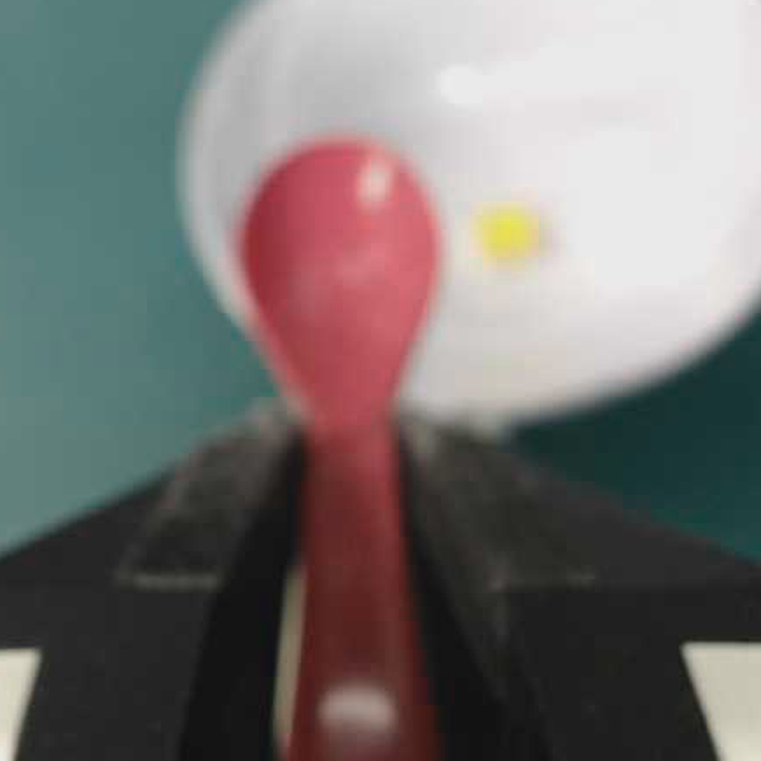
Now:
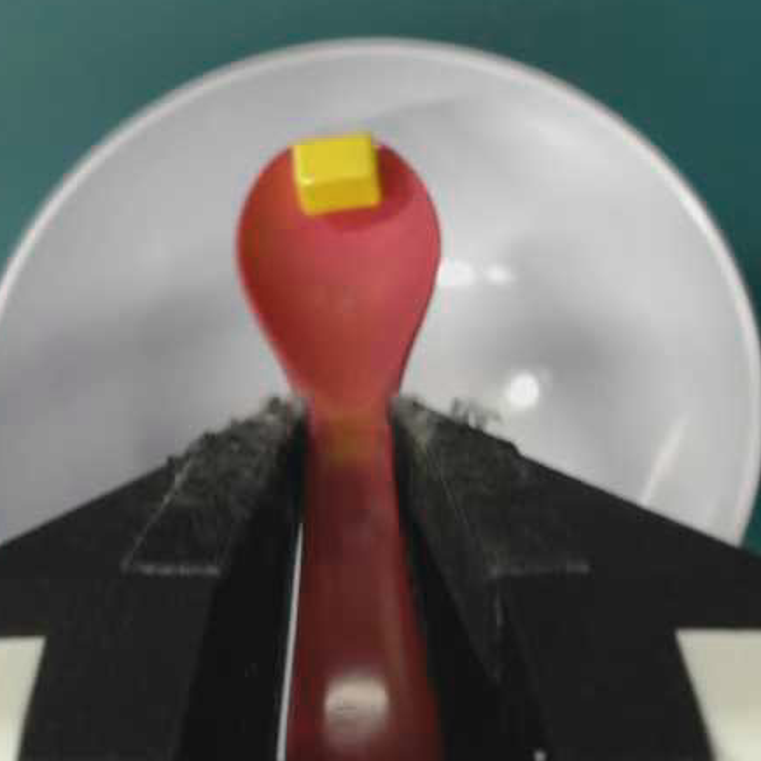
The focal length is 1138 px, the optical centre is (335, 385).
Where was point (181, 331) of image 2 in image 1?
[335, 117]
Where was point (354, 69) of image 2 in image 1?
out of view
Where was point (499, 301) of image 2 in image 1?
[591, 107]
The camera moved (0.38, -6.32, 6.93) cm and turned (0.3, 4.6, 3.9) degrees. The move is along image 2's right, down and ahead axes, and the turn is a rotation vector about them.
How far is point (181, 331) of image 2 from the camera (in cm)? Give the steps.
Same point in image 1: (335, 117)
Lens distortion: small
Without the rotation = (335, 117) rotated by (-0.3, -4.6, -3.9) degrees = (225, 126)
Parallax in y = 126 − 331 = -205 px
Pixels from centre = 126 − 385 = -259 px
Depth = (focal length × move down − pixels from centre × move ahead) / parallax = (1138 × (-6.32) − (-259) × 6.93) / (-205) = (-7192.16 − (-1794.87)) / (-205) = -5397.29 / (-205) = 26.3 cm
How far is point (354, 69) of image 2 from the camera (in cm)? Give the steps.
Same point in image 1: out of view, so can't triangulate
Depth ≈ 24.5 cm
